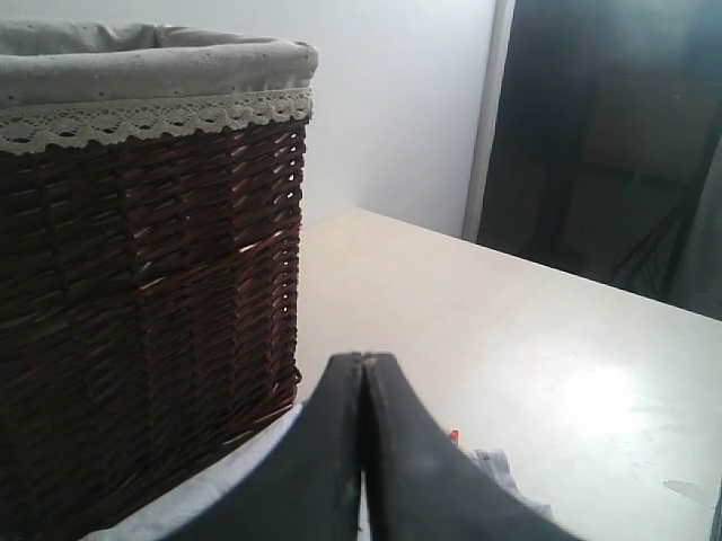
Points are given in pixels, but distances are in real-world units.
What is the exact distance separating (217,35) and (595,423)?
0.546 meters

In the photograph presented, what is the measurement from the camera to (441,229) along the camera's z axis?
5.172 feet

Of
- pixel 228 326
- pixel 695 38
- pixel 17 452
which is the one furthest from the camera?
pixel 695 38

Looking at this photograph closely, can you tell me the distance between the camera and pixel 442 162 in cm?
145.2

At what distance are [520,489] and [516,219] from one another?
76.17 inches

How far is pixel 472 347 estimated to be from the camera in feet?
2.245

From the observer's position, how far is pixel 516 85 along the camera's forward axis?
211.8 centimetres

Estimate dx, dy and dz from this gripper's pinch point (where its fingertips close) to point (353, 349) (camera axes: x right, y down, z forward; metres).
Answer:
(-0.008, 0.094, 0.546)

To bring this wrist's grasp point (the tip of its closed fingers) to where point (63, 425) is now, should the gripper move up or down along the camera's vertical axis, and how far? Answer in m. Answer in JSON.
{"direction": "down", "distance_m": 0.092}

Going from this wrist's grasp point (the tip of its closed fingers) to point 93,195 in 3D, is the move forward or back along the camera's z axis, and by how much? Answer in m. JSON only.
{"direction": "forward", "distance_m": 0.229}

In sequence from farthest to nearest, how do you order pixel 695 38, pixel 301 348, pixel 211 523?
1. pixel 695 38
2. pixel 301 348
3. pixel 211 523

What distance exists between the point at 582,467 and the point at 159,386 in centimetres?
38.2

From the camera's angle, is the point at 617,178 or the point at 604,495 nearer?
the point at 604,495

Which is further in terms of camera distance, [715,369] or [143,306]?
[715,369]

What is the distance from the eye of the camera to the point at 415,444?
0.080 metres

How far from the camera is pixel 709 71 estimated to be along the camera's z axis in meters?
1.844

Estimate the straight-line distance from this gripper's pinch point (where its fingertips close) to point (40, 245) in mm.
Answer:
293

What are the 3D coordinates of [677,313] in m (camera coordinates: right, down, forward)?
(0.448, 0.096, 0.789)

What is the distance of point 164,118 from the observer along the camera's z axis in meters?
0.365

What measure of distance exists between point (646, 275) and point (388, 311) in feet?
5.679

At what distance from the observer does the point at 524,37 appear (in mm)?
1963

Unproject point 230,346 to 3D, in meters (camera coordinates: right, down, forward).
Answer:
(-0.110, 0.087, 0.476)

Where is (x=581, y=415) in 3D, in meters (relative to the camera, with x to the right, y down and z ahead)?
(0.231, 0.177, 0.582)

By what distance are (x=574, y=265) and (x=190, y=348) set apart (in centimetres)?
208.4

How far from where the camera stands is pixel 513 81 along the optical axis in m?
2.121

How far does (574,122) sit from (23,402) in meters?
2.085

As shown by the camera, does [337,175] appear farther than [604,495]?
Yes
